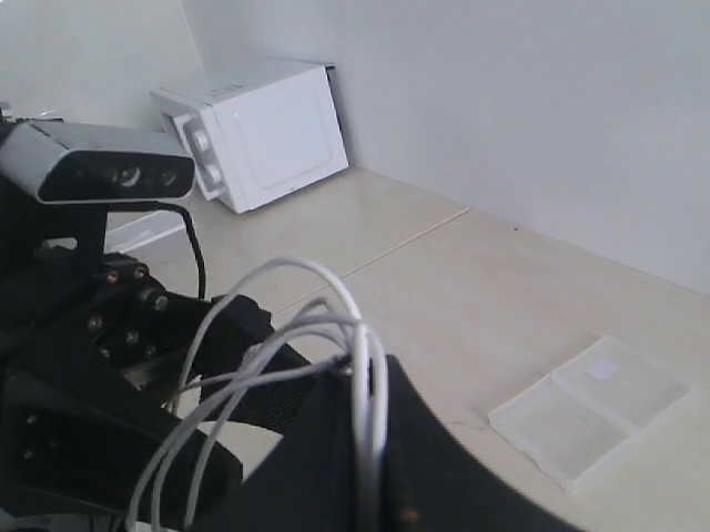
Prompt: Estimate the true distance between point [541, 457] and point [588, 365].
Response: around 5.6 inches

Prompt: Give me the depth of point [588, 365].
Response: around 25.0 inches

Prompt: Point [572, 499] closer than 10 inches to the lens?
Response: no

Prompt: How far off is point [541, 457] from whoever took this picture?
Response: around 21.5 inches

